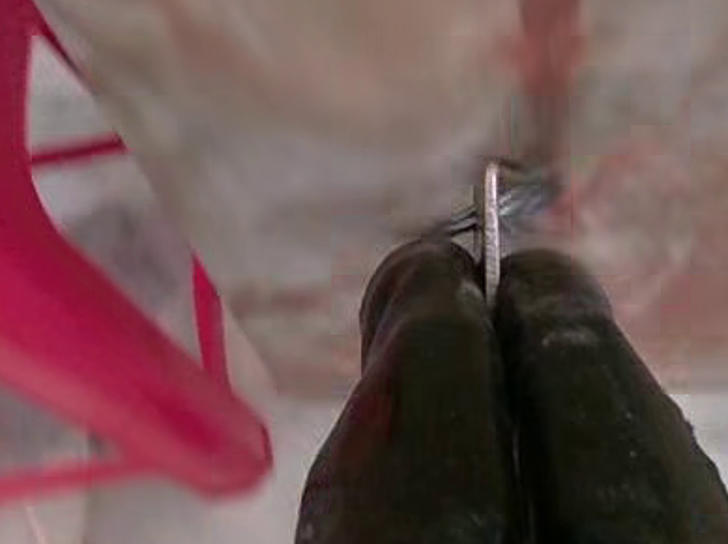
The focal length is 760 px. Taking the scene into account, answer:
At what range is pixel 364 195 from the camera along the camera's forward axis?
278 millimetres

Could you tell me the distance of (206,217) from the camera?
298 mm

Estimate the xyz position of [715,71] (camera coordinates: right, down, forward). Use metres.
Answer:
(0.105, -0.060, 0.212)

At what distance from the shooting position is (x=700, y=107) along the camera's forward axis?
22.6 centimetres

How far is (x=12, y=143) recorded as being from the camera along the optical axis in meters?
0.413

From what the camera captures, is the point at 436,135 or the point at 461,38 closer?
the point at 461,38

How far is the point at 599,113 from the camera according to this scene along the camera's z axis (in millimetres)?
231

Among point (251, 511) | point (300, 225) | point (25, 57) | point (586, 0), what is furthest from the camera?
point (251, 511)

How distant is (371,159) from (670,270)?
0.151 metres

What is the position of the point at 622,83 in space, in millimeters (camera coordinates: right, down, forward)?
(78, -57, 218)

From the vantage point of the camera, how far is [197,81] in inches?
9.09

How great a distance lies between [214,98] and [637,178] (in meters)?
0.147

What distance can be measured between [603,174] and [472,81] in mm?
69

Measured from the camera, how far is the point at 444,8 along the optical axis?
0.647ft

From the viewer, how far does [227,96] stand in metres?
0.236

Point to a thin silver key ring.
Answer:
[491,214]

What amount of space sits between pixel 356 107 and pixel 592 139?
0.257 ft

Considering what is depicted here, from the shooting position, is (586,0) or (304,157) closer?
(586,0)
